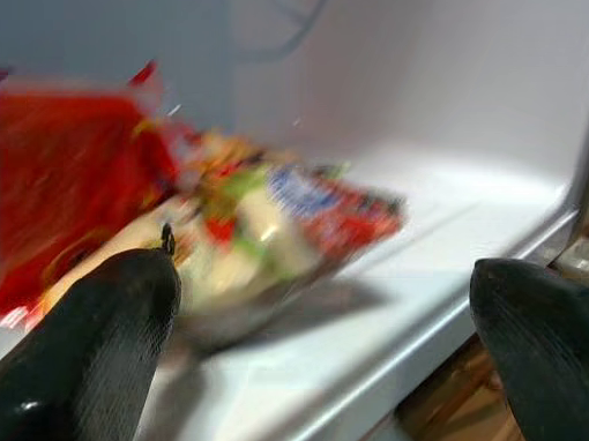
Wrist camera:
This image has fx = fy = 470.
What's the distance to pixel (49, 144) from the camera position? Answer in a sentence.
The depth is 11.9 cm.
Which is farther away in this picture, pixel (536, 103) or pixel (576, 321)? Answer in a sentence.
Pixel (536, 103) lies farther out.
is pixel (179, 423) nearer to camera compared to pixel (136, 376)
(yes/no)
No.
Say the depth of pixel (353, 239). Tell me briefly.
13.2 cm from the camera.
